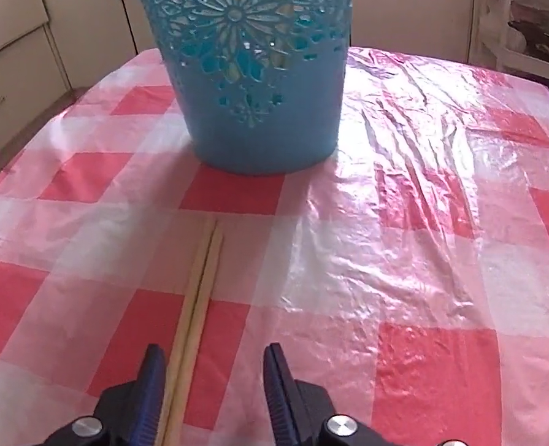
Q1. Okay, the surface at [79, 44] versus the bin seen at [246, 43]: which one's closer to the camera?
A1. bin seen at [246, 43]

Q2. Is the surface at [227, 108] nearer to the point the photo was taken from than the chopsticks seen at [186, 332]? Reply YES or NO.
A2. NO.

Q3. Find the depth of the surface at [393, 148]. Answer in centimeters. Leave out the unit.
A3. 24.2

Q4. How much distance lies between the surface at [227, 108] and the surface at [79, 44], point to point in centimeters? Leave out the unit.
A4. 138.2

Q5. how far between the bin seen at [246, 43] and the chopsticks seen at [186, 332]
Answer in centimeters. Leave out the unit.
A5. 13.3

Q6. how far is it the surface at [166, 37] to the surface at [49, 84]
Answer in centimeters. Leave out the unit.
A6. 142.5

